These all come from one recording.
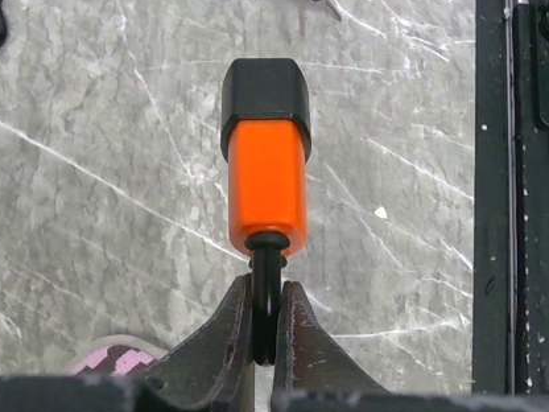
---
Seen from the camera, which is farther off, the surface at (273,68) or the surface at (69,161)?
It's the surface at (69,161).

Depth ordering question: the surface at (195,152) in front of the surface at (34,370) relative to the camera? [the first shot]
No

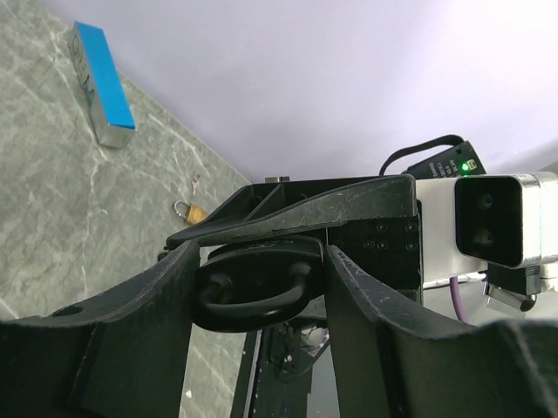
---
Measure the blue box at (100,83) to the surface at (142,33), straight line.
0.166 metres

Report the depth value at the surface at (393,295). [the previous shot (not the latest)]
Approximately 0.359 metres.

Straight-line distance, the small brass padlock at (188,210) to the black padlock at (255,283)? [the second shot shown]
0.457 metres or so.

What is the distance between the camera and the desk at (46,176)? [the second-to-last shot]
Its depth is about 0.357 metres.

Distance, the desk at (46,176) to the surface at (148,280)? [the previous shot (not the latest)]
Around 0.100 metres.

